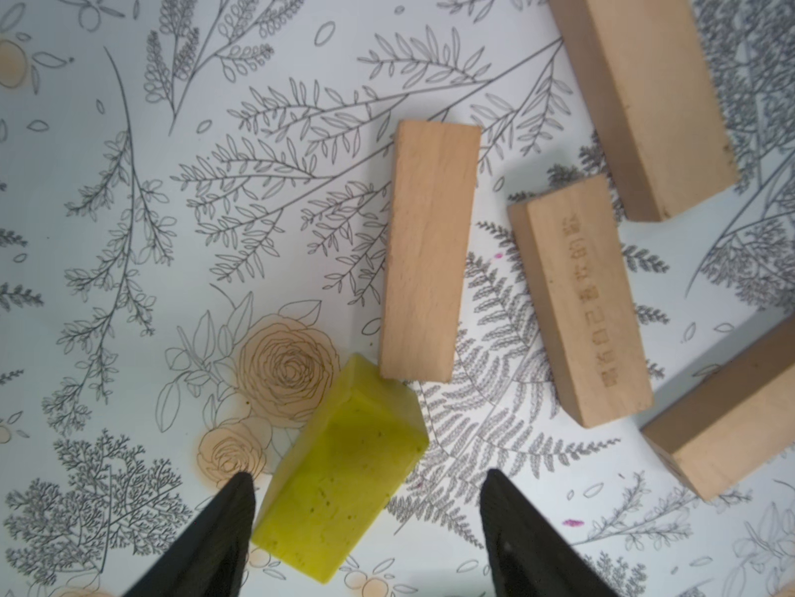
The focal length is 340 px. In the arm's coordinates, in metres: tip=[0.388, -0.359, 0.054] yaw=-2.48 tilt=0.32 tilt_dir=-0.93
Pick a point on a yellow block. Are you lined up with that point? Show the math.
Yellow block: at (356, 452)
Spot straight below the gripper: (363, 469)
Error right in the picture ≈ -0.002 m
Error up in the picture ≈ 0.005 m
Picture right, in the arm's axes = (cos(yaw), sin(yaw)) = (cos(-2.48), sin(-2.48)) = (-0.789, -0.614)
Picture up, in the arm's axes = (-sin(yaw), cos(yaw)) = (0.614, -0.789)
Move = error right · picture right + error up · picture up = -0.002 · (-0.789, -0.614) + 0.005 · (0.614, -0.789) = (0.005, -0.003) m
Target = tip + move = (0.388, -0.359) + (0.005, -0.003) = (0.393, -0.362) m
Distance to move = √(0.005² + (-0.003)²) = 0.006 m
Lined up (within 0.02 m)? 0.006 < 0.02, so yes
